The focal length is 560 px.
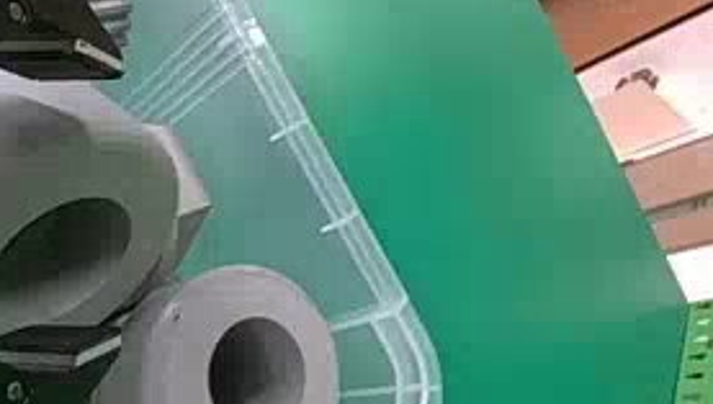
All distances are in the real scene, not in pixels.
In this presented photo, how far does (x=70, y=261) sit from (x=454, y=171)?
1.512 feet

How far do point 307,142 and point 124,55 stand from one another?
11.6 centimetres

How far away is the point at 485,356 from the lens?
0.538 metres

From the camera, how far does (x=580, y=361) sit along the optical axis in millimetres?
664

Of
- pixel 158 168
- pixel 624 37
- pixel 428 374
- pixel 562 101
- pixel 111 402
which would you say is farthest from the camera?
pixel 624 37

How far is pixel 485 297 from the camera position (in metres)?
0.571

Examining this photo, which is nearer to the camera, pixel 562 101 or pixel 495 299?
pixel 495 299

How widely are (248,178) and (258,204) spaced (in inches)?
0.53

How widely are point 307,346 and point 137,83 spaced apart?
160mm

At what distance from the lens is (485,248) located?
0.602m

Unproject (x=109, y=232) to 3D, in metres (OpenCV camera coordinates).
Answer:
(-0.090, 0.011, 0.202)

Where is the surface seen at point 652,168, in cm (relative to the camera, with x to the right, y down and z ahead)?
(113.7, -12.9, 211.9)

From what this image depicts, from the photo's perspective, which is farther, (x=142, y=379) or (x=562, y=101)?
(x=562, y=101)

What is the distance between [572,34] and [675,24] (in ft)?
1.452

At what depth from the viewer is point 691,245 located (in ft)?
4.813

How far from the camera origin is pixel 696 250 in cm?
143.3

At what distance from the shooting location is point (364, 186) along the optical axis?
497 mm

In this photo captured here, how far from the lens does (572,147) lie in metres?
0.872

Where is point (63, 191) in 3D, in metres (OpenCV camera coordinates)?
(-0.086, -0.003, 0.162)

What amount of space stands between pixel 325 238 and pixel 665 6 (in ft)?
9.143

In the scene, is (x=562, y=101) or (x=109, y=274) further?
(x=562, y=101)

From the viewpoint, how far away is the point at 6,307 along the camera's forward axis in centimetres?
18.1

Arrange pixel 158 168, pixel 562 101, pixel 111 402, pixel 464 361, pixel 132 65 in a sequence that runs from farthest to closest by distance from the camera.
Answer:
pixel 562 101 → pixel 464 361 → pixel 132 65 → pixel 111 402 → pixel 158 168
